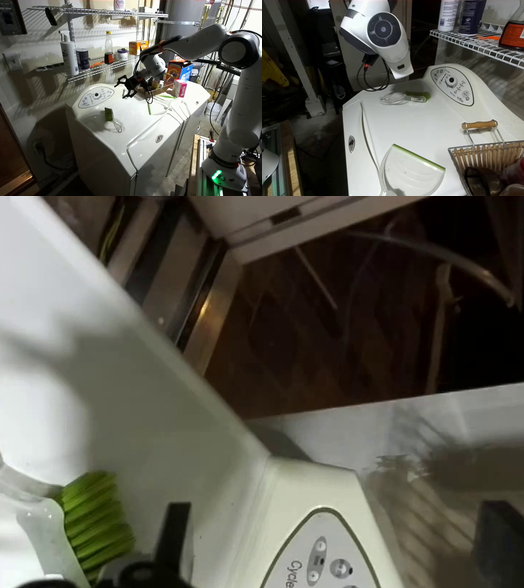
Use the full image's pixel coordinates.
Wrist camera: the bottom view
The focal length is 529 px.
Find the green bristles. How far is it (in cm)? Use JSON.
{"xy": [93, 524], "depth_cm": 37.2}
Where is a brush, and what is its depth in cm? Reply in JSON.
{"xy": [15, 489], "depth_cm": 33.6}
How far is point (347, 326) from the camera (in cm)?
271.1
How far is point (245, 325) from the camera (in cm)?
201.3
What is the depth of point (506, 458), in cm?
76.1
